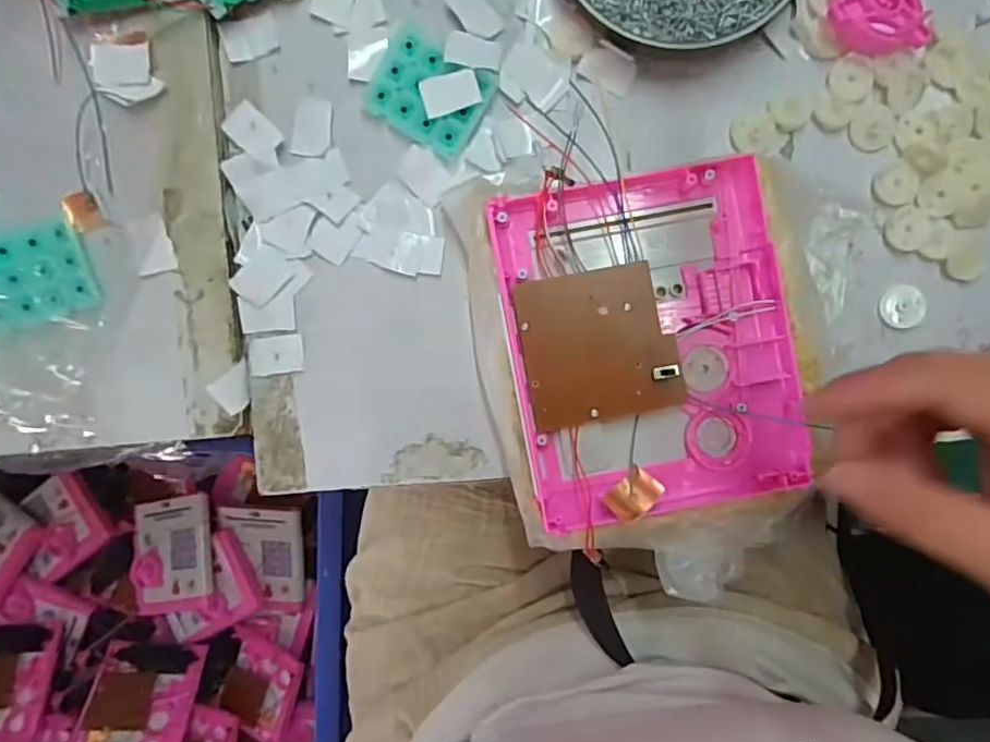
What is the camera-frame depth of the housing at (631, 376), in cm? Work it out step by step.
Edges: (586, 186), (648, 547)
True size parallel to the image plane ≈ 18.0 cm
Size in the image = √((648 - 586)² + (547 - 186)²) = 366 px
Focal length ≈ 630 px
Depth = focal length × true size / size in the image = 630 × 18.0 / 366 = 31.0 cm
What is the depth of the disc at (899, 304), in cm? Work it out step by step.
Edges: (877, 307), (927, 307)
True size parallel to the image plane ≈ 2.7 cm
Size in the image = 927 - 877 = 50 px
Depth = focal length × true size / size in the image = 630 × 2.7 / 50 = 34.0 cm
